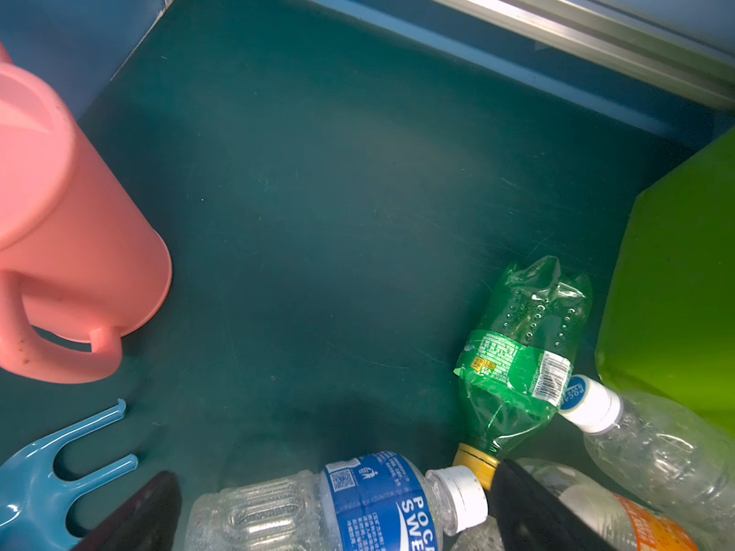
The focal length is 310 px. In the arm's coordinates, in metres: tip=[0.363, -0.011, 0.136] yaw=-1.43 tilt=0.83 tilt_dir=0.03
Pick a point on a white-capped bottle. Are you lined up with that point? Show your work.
White-capped bottle: at (369, 506)
Going straight down, the gripper lands at: (303, 452)
Error right in the picture ≈ 0.031 m
Error up in the picture ≈ -0.019 m
Picture right, in the arm's axes = (cos(yaw), sin(yaw)) = (cos(-1.43), sin(-1.43)) = (0.140, -0.990)
Picture up, in the arm's axes = (-sin(yaw), cos(yaw)) = (0.990, 0.140)
Move = error right × picture right + error up × picture up = 0.031 × (0.140, -0.990) + (-0.019) × (0.990, 0.140) = (-0.014, -0.033) m
New position = tip + move = (0.363, -0.011) + (-0.014, -0.033) = (0.349, -0.044) m
Length of the move = √((-0.014)² + (-0.033)²) = 0.036 m
Lined up (within 0.02 m)? 0.036 ≥ 0.02, so no
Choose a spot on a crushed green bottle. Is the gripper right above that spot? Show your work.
Crushed green bottle: at (512, 370)
Going straight down, the gripper lands at: (303, 452)
Error right in the picture ≈ 0.140 m
Error up in the picture ≈ 0.048 m
Picture right, in the arm's axes = (cos(yaw), sin(yaw)) = (cos(-1.43), sin(-1.43)) = (0.140, -0.990)
Picture up, in the arm's axes = (-sin(yaw), cos(yaw)) = (0.990, 0.140)
Move = error right × picture right + error up × picture up = 0.140 × (0.140, -0.990) + 0.048 × (0.990, 0.140) = (0.067, -0.132) m
New position = tip + move = (0.363, -0.011) + (0.067, -0.132) = (0.430, -0.143) m
Length of the move = √(0.067² + (-0.132)²) = 0.148 m
Lined up (within 0.02 m)? 0.148 ≥ 0.02, so no
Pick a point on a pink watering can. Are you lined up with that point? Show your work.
Pink watering can: at (22, 230)
Going straight down, the gripper lands at: (303, 452)
Error right in the picture ≈ -0.116 m
Error up in the picture ≈ 0.081 m
Picture right, in the arm's axes = (cos(yaw), sin(yaw)) = (cos(-1.43), sin(-1.43)) = (0.140, -0.990)
Picture up, in the arm's axes = (-sin(yaw), cos(yaw)) = (0.990, 0.140)
Move = error right × picture right + error up × picture up = -0.116 × (0.140, -0.990) + 0.081 × (0.990, 0.140) = (0.064, 0.126) m
New position = tip + move = (0.363, -0.011) + (0.064, 0.126) = (0.427, 0.115) m
Length of the move = √(0.064² + 0.126²) = 0.141 m
Lined up (within 0.02 m)? 0.141 ≥ 0.02, so no
